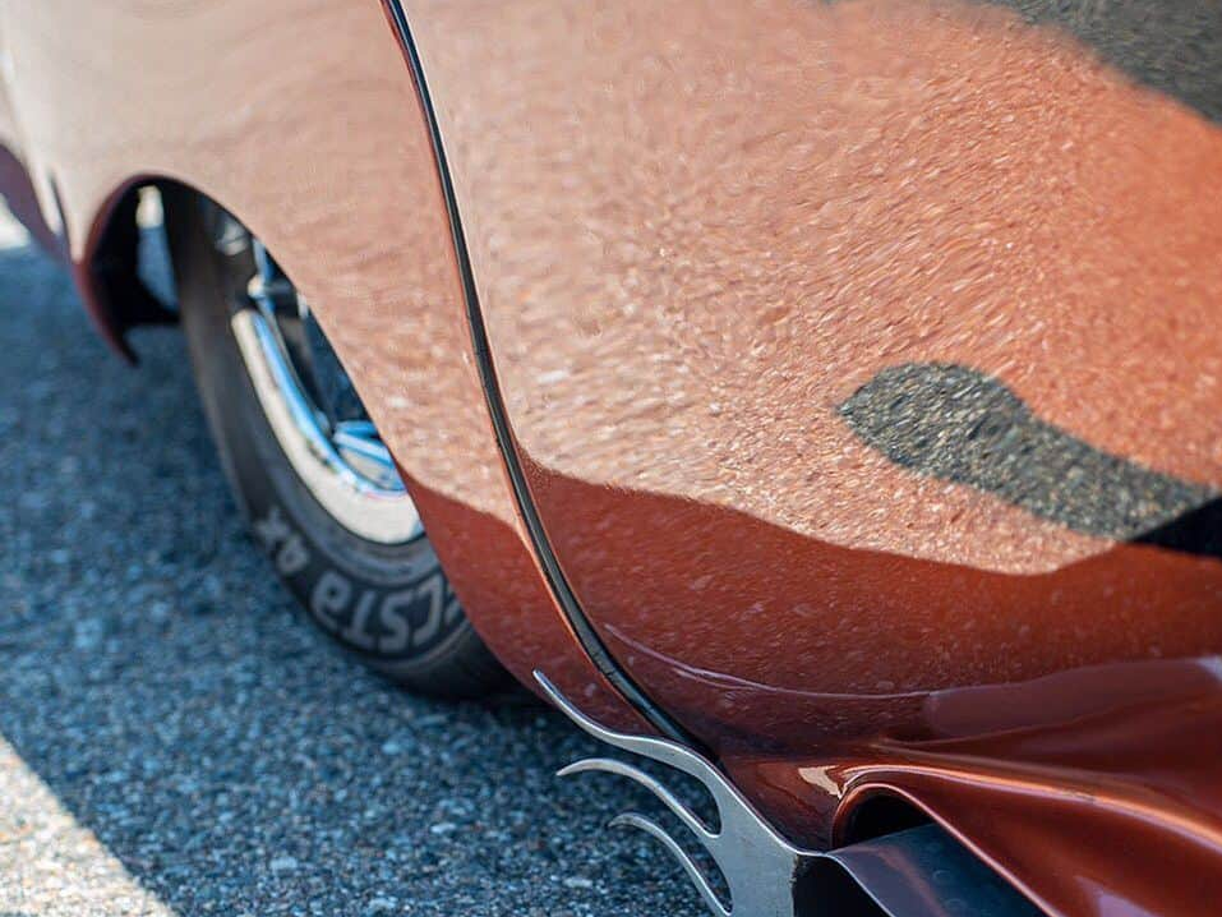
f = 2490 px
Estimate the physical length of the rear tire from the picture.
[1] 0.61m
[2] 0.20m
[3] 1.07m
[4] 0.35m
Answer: [1] 0.61m
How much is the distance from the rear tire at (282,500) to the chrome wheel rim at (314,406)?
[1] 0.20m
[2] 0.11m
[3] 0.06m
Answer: [2] 0.11m
